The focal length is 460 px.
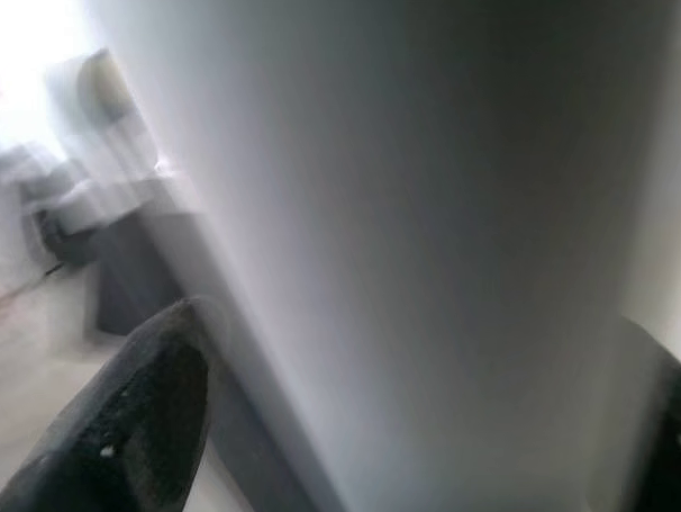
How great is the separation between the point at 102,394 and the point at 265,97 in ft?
0.17

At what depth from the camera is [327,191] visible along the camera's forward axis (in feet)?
0.21

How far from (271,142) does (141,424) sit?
4.5 centimetres

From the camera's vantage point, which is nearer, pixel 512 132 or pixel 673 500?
pixel 512 132

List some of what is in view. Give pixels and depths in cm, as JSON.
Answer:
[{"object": "white leg", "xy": [423, 237], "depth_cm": 6.5}]

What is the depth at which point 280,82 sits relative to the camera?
0.06 m

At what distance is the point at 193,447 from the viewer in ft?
0.26

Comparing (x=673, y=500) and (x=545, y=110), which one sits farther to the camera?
(x=673, y=500)

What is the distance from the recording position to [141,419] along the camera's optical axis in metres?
0.06

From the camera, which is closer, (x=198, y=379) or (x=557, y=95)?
(x=557, y=95)

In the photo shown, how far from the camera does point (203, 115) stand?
88mm

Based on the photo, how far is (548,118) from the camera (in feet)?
0.16

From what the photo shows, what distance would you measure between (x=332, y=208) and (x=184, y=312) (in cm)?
4.7

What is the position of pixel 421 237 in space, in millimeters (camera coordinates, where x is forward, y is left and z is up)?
(65, -12, 3)

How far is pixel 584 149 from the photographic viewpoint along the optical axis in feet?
0.18

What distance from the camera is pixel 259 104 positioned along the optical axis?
0.07 m

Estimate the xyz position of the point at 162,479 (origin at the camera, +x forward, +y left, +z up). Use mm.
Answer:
(71, 28, -35)

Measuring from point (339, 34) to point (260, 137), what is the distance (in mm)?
42
